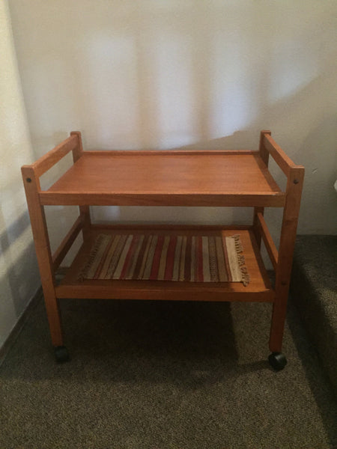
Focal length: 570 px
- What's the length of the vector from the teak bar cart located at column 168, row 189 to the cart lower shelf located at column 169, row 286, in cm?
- Somewhere around 28.5 cm.
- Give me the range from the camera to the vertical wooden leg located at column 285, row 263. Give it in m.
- 1.492 m, roughly.
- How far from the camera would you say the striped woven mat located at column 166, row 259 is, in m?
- Around 1.701 m.
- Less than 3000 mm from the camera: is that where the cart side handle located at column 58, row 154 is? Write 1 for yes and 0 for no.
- 1
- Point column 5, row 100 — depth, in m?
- 1.688 m.
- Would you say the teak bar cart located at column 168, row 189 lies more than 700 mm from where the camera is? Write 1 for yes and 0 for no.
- 1
